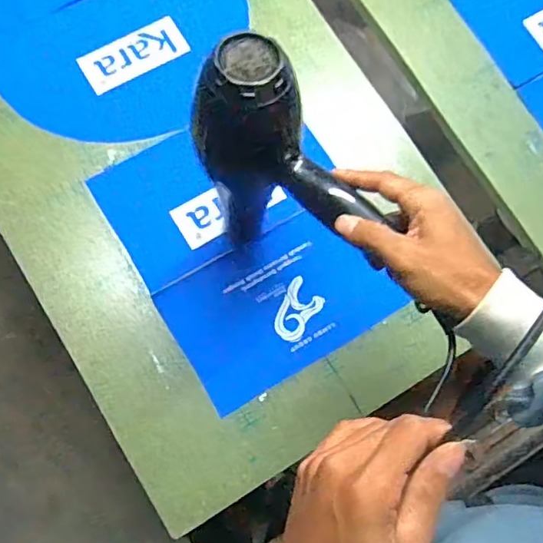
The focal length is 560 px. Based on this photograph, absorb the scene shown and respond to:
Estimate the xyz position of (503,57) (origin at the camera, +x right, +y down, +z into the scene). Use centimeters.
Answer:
(28.3, -25.7, 70.7)

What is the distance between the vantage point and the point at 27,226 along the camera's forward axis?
0.612m

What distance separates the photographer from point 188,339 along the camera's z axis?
58.7 centimetres

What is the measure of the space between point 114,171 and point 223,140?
23.2cm

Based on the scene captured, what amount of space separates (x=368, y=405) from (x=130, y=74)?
46.0cm

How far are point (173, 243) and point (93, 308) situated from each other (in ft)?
0.355

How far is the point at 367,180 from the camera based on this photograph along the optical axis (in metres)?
0.432

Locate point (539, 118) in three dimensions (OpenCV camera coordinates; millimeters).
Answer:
(323, -181, 693)

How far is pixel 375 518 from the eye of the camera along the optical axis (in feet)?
0.882

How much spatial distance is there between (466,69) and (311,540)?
59.7 cm

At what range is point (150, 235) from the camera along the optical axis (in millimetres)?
619

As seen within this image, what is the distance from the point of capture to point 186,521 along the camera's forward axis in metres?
0.538

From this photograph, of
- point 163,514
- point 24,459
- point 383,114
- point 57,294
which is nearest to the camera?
point 163,514

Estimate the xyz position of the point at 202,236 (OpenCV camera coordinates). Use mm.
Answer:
(-75, -36, 619)

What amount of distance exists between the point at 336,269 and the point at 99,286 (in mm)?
254

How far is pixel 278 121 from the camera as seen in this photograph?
44.0cm

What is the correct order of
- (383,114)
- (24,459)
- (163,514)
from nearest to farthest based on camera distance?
1. (163,514)
2. (383,114)
3. (24,459)

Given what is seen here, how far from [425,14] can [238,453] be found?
0.556 m

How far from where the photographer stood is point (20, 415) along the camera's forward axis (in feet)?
4.281

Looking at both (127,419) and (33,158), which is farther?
(33,158)

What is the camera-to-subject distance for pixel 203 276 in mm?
608

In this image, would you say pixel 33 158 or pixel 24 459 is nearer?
pixel 33 158
